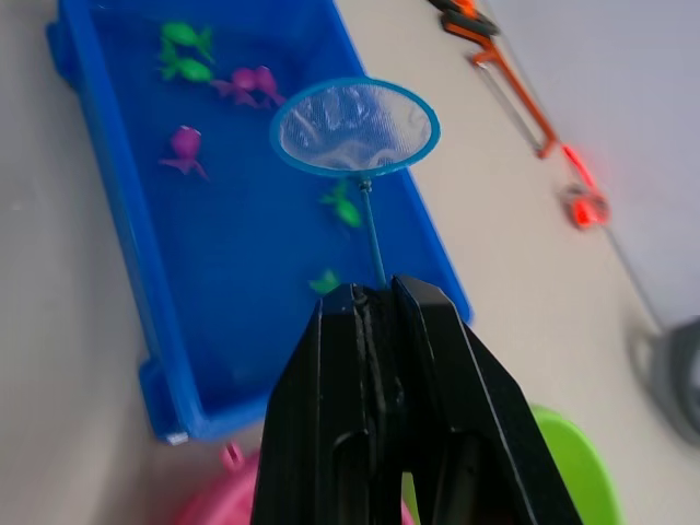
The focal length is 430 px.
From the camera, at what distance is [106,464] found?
21.0 centimetres

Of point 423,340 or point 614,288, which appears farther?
point 614,288

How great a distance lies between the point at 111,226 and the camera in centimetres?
24.7

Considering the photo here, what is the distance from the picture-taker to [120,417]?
8.66 inches

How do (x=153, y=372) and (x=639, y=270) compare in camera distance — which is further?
(x=639, y=270)

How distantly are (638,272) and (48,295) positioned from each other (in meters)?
0.675

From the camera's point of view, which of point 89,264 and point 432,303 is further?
point 89,264

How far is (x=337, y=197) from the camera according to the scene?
0.322 metres

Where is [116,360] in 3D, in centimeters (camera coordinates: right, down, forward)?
(-12.6, 5.4, 22.8)

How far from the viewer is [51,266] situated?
9.04 inches

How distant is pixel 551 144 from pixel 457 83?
0.529ft

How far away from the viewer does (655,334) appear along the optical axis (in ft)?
1.827

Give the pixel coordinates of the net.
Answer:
(354, 130)

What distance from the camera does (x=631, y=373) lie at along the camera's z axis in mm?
497

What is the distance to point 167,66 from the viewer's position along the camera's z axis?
28.6 centimetres

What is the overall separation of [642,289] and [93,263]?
0.650 metres

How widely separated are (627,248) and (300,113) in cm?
60.8

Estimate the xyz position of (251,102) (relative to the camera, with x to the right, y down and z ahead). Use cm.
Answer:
(-7.2, -11.4, 31.0)
